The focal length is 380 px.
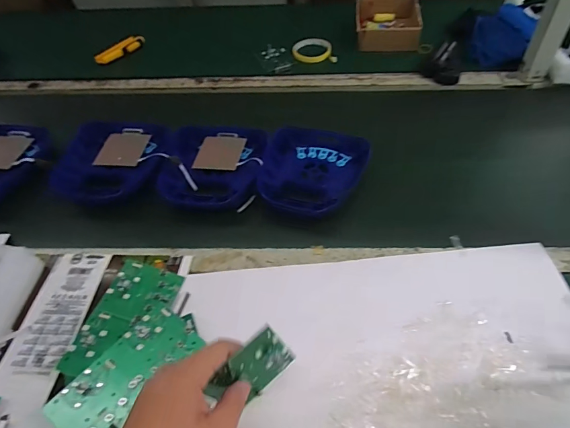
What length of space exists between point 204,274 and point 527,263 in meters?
0.428

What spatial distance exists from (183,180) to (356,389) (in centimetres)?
40.4

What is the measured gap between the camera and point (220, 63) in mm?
1391

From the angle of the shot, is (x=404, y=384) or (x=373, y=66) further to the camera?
(x=373, y=66)

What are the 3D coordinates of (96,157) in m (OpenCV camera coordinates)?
(-0.320, -0.098, 0.686)

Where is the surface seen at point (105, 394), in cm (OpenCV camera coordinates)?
(-18.5, 18.9, 41.7)

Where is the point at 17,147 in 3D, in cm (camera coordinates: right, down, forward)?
(-46.9, -11.7, 71.8)

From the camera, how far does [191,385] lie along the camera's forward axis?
314 millimetres

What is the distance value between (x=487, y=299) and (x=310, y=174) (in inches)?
12.32

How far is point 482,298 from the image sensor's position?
45.9 cm

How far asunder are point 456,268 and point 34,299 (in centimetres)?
55.6

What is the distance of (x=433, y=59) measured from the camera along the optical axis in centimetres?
74.8

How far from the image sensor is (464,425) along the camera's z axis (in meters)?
0.374

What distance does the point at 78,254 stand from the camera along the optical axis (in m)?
0.569

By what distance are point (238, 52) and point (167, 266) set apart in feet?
3.539

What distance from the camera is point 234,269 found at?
1.753 ft

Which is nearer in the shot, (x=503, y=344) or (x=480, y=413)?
(x=480, y=413)

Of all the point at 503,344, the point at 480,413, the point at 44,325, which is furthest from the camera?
the point at 44,325

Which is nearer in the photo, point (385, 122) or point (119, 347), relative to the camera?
point (119, 347)

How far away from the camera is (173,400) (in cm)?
30.6

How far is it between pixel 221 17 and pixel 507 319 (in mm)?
1279

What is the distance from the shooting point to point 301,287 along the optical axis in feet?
1.673

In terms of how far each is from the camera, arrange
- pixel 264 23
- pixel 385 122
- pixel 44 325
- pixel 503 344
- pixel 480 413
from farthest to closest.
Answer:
pixel 264 23 → pixel 385 122 → pixel 44 325 → pixel 503 344 → pixel 480 413
